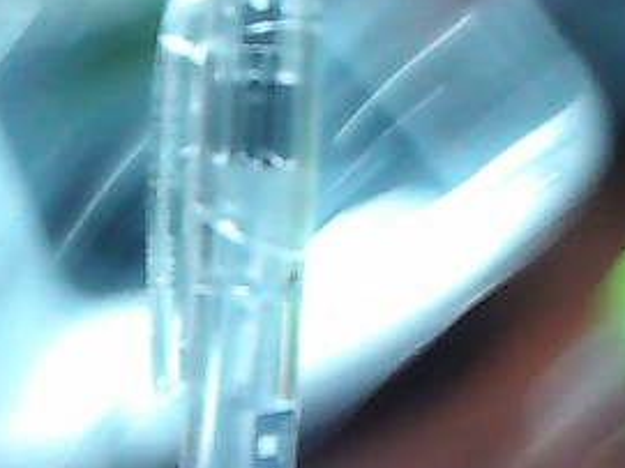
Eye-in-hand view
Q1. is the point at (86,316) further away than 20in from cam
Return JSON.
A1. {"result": false}

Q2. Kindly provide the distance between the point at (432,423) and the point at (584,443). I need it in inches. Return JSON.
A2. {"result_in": 2.0}

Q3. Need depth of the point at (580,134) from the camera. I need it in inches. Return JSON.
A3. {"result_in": 14.8}

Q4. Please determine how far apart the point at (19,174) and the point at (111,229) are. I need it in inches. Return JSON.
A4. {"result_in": 1.4}

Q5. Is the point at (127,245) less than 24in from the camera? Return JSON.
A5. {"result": true}

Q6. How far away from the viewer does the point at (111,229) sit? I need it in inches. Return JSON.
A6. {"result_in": 12.1}

